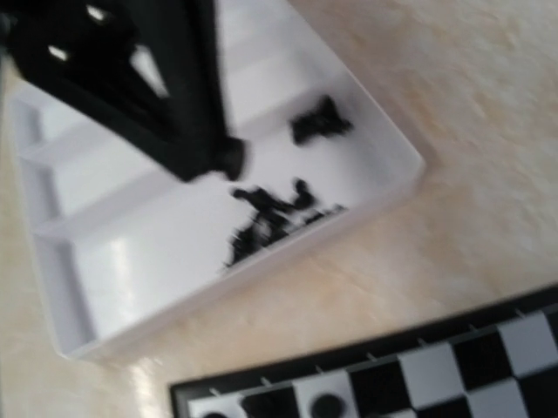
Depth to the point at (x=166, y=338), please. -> 29.0 cm
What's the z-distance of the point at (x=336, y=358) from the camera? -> 25.3 cm
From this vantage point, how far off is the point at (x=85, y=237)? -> 33.1 cm
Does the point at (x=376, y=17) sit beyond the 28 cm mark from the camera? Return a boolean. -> true
